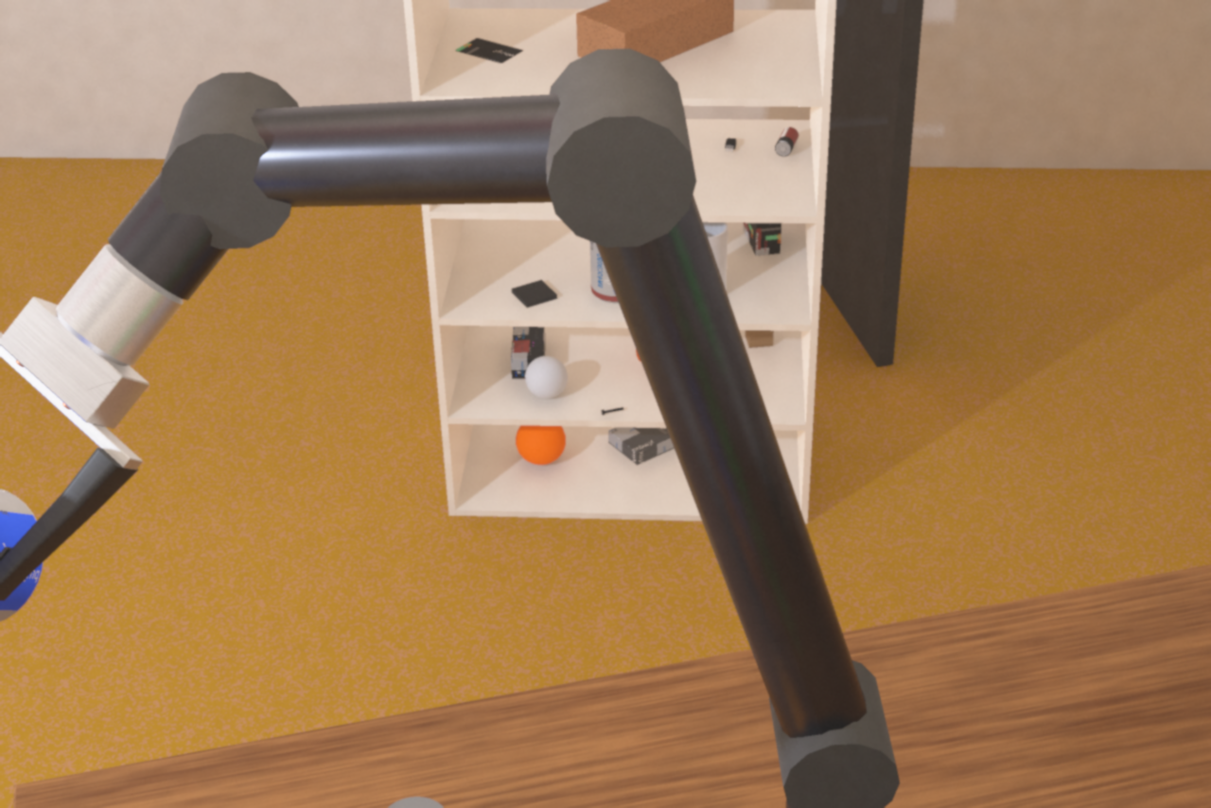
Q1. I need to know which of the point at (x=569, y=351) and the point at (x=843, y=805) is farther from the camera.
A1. the point at (x=569, y=351)

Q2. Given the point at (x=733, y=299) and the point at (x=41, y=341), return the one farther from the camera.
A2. the point at (x=733, y=299)

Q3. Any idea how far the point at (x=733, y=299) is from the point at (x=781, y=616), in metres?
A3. 1.85 metres

